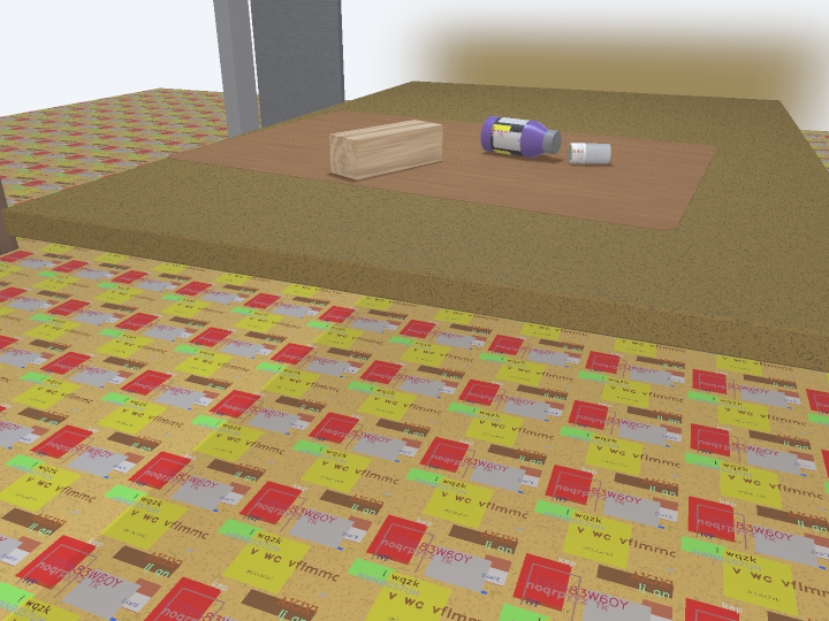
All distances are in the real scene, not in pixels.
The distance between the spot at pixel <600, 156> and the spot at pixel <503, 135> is 13.0 centimeters.
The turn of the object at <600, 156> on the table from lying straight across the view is 1 deg.
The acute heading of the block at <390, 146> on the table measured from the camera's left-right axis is 45 deg.
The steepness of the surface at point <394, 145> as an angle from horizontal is 90 deg.
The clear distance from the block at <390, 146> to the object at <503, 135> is 6.8 centimeters.
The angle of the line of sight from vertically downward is 65 deg.
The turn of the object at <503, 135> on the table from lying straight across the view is 36 deg.
